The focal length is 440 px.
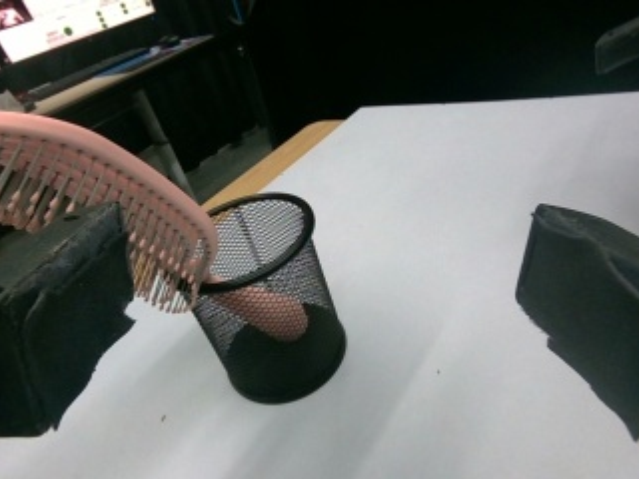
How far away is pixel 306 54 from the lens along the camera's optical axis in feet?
4.60

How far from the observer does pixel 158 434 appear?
0.867 ft

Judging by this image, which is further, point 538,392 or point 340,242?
point 340,242

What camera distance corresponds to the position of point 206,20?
2.29 m

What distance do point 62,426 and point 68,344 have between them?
279mm

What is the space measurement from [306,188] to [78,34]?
1.44 metres

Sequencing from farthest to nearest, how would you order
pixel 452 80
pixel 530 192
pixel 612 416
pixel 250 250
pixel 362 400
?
pixel 452 80, pixel 530 192, pixel 250 250, pixel 362 400, pixel 612 416

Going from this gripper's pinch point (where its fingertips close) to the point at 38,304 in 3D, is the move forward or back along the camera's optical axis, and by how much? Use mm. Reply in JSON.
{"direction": "back", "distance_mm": 47}

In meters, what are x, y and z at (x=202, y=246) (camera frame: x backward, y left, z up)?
(-0.180, 0.049, -0.003)

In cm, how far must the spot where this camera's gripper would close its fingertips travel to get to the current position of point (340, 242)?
27.6

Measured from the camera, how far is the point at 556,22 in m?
0.93

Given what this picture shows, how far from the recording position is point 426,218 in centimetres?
38.5

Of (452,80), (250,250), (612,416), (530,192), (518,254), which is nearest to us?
(612,416)

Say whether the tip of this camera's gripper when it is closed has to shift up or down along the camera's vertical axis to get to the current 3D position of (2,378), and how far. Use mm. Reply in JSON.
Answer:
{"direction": "down", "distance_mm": 19}

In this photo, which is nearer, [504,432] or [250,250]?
[504,432]

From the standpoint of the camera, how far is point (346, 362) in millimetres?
276

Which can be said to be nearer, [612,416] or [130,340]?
[612,416]

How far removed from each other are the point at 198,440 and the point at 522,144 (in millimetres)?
399

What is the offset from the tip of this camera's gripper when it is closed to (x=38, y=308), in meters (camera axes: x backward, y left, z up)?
(0.048, 0.046, -0.009)

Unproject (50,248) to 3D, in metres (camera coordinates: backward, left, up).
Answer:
(-0.073, 0.047, -0.002)

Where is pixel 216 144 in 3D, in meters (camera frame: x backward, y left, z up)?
(-2.494, 0.602, 0.552)

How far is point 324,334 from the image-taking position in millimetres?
258

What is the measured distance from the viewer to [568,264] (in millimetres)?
83

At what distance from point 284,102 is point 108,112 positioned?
69.6cm

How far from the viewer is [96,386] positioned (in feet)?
1.03

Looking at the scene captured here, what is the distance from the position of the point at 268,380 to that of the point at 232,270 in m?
0.07

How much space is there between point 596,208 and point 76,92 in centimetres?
127.4
